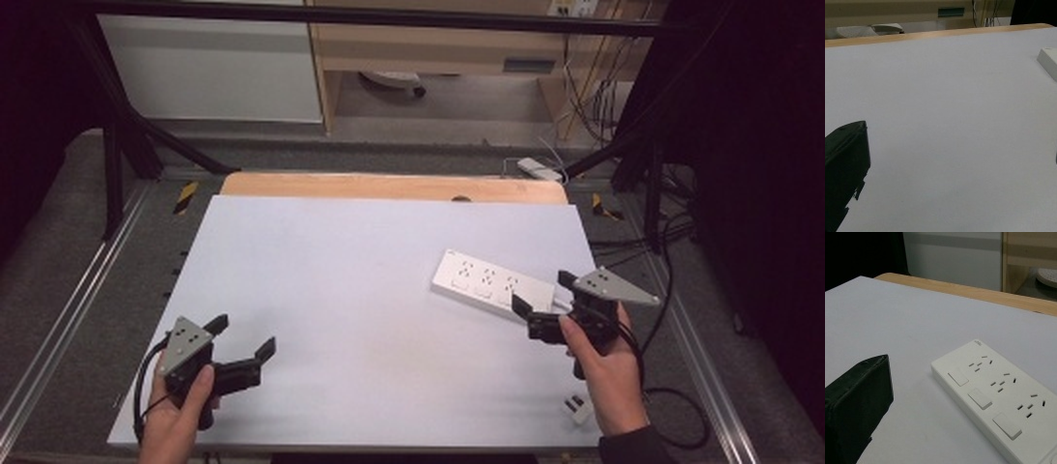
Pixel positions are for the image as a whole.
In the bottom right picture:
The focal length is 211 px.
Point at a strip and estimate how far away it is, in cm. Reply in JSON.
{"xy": [1008, 401], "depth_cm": 23.5}
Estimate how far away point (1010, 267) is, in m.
1.56
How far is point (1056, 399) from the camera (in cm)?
23.4
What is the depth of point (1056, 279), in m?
1.76
